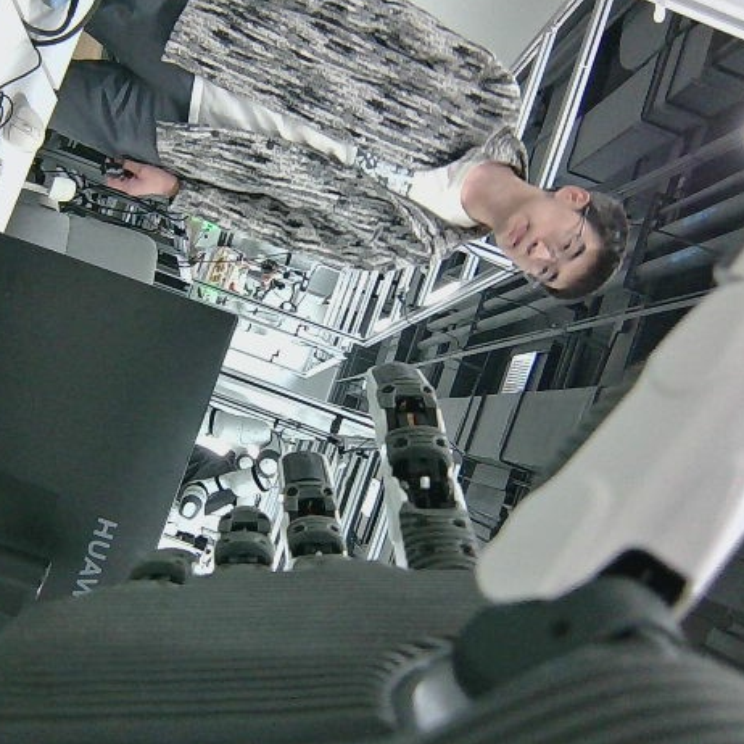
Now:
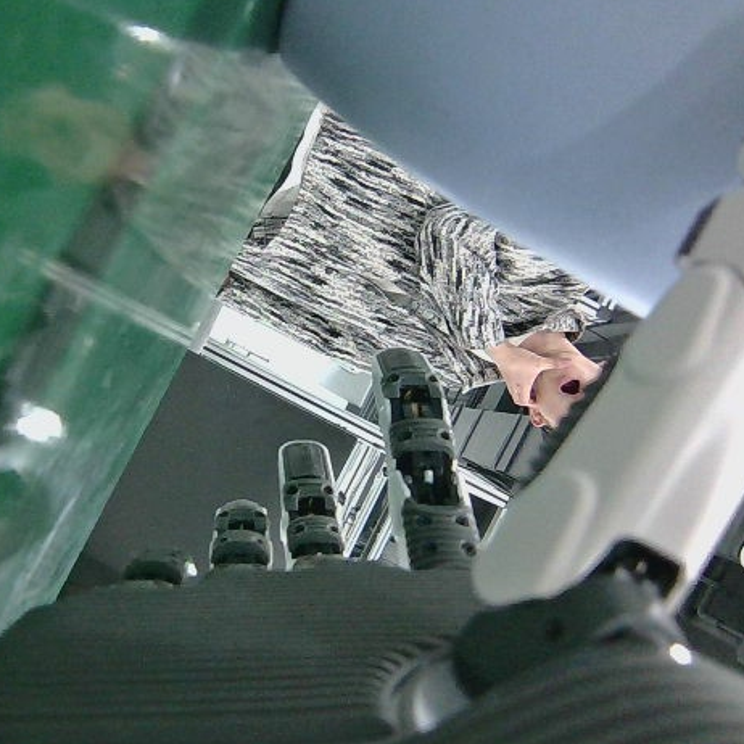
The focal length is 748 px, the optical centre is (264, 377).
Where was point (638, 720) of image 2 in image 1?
on the gripper
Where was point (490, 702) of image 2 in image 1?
on the gripper
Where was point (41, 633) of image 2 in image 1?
on the gripper
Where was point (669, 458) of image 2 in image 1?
moved
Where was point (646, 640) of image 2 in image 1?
on the gripper
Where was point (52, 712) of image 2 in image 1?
on the gripper
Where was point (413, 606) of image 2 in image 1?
on the gripper
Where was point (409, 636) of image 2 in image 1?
on the gripper
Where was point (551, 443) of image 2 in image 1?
on the gripper
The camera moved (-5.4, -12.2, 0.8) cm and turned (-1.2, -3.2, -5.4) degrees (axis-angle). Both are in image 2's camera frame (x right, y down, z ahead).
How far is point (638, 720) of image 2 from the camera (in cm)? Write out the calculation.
Match in image 1: it moves with the camera, so can't triangulate
Estimated depth ≈ 6.4 cm
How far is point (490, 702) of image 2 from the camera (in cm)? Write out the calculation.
Match in image 1: it moves with the camera, so can't triangulate
Estimated depth ≈ 6.9 cm
